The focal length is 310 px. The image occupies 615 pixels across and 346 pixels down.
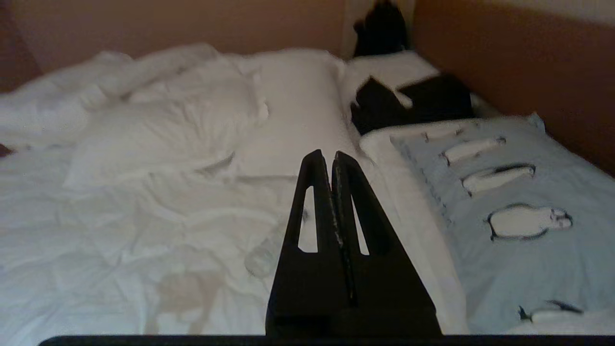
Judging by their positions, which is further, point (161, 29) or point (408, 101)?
point (161, 29)

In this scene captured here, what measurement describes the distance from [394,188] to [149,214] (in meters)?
0.72

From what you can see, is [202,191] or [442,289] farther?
[202,191]

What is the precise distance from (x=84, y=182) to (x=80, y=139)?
0.572ft

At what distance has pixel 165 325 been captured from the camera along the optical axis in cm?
63.1

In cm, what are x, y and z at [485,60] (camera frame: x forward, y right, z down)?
(113.8, 65.2, -41.8)

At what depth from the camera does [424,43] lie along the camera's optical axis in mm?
1596

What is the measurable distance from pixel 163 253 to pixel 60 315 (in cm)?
22.9

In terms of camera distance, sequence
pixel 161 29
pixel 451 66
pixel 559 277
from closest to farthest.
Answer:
pixel 559 277, pixel 451 66, pixel 161 29

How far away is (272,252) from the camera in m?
0.73

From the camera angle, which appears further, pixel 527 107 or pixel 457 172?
pixel 527 107

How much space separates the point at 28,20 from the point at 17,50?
222 mm

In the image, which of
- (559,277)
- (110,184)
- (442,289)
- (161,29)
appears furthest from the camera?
(161,29)

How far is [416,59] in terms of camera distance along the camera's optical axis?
1613mm

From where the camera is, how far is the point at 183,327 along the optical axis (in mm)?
621

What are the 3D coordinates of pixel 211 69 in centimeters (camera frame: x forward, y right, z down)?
(155.4, -48.2, -52.2)

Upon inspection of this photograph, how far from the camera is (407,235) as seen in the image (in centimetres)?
75.7

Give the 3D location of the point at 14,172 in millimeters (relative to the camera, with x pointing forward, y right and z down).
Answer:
(1183, -1112, -8)

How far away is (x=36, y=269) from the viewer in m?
0.79

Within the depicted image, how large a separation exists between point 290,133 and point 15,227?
865 mm

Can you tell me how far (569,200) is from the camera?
0.50 meters

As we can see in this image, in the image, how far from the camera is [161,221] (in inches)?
35.29

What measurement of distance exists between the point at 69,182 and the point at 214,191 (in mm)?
536
